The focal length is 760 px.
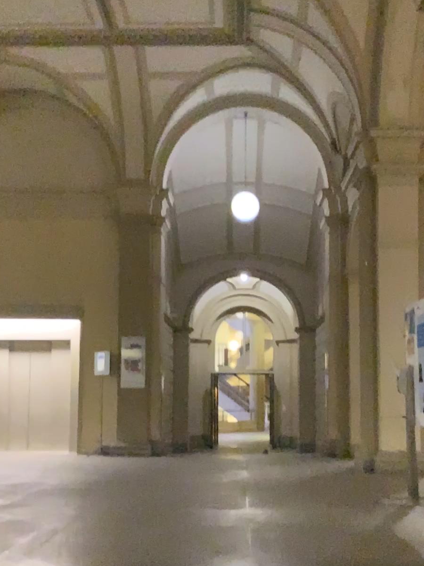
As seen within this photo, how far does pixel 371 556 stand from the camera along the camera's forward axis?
15.6 ft

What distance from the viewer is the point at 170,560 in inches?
184

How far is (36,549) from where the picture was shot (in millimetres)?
4788

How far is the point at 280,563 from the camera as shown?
4.62 meters
